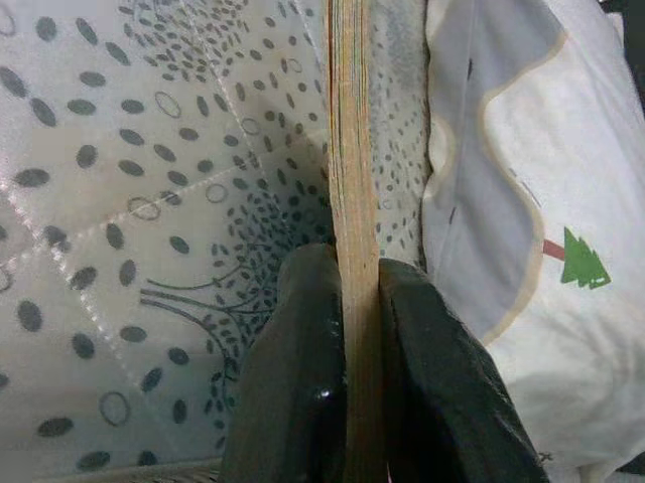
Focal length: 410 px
In the actual world, the point at [486, 304] is how far from the point at [465, 259]?
Options: 152 millimetres | 79 millimetres | 293 millimetres | 41 millimetres
-> 41 millimetres
What's the camera depth reading for the point at [61, 141]?
Options: 134 millimetres | 82 millimetres | 50 millimetres
-> 134 millimetres
Compare the depth of the point at [127, 414] and the point at [486, 304]. Which is farther?
Options: the point at [486, 304] | the point at [127, 414]
-> the point at [486, 304]
Give me the depth of the point at [519, 68].
Options: 518 millimetres | 257 millimetres | 365 millimetres
-> 365 millimetres
Estimate the camera's range to the point at [24, 376].
Options: 33 millimetres | 62 millimetres | 17 millimetres | 117 millimetres
-> 117 millimetres
Distance, the point at [226, 308] to the point at [519, 68]?
Options: 341 millimetres | 589 millimetres
-> 341 millimetres
